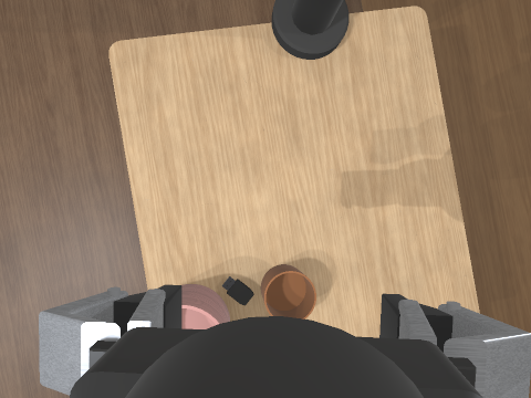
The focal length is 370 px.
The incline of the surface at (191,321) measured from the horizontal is 0 deg.
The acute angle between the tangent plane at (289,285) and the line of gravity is 90 deg.
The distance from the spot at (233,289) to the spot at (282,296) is 5.7 cm.
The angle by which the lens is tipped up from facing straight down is 6 deg.
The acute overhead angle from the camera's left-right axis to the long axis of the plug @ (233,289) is 39 deg.
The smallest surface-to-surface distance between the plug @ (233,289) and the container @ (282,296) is 0.8 cm.
